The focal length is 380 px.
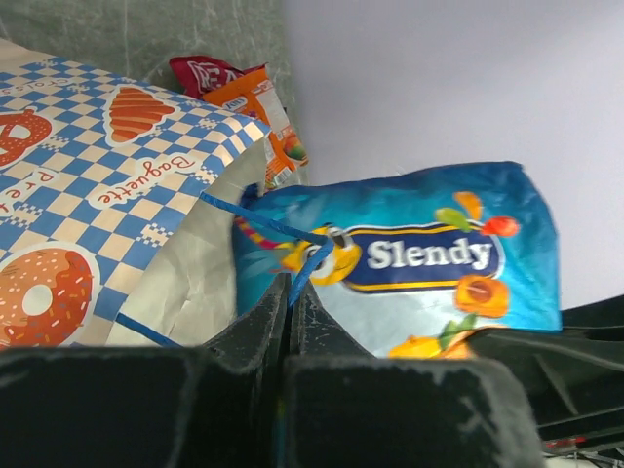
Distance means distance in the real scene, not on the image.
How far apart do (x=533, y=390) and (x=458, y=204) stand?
0.113 meters

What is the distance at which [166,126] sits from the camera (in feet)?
0.732

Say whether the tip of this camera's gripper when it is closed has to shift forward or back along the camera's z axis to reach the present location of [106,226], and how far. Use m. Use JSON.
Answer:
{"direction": "forward", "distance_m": 0.022}

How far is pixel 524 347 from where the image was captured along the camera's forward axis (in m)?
0.189

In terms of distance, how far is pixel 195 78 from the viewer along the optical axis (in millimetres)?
536

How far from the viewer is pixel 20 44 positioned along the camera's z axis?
0.398 meters

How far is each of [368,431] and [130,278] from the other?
155 mm

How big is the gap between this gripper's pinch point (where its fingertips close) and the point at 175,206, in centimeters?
8.4

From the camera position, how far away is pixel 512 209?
220 millimetres

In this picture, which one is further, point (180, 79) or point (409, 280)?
point (180, 79)

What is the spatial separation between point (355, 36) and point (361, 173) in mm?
276

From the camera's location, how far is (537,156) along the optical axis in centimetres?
66.2

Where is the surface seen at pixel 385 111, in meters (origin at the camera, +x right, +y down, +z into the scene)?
(0.152, -0.254, 0.774)

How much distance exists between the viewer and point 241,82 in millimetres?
564

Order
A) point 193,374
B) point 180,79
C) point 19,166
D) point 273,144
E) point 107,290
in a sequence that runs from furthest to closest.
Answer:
1. point 273,144
2. point 180,79
3. point 19,166
4. point 107,290
5. point 193,374

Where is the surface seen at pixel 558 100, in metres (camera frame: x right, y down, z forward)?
(0.408, -0.224, 0.624)

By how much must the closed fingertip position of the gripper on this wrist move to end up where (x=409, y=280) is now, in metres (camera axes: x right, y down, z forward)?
(0.051, 0.004, 0.052)

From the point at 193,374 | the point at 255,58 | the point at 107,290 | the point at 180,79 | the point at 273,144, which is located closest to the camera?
the point at 193,374

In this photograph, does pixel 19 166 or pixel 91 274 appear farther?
pixel 19 166

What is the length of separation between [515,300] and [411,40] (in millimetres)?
666

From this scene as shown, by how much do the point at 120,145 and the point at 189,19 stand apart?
48.5 centimetres

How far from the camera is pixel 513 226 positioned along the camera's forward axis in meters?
0.214

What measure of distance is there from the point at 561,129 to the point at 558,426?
583 millimetres

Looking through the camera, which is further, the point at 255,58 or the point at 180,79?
the point at 255,58

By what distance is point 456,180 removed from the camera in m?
0.238

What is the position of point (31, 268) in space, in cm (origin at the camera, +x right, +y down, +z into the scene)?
(-11.5, 1.3, 15.5)

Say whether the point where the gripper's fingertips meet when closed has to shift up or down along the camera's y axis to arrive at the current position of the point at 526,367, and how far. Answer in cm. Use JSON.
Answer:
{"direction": "down", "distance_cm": 5.1}
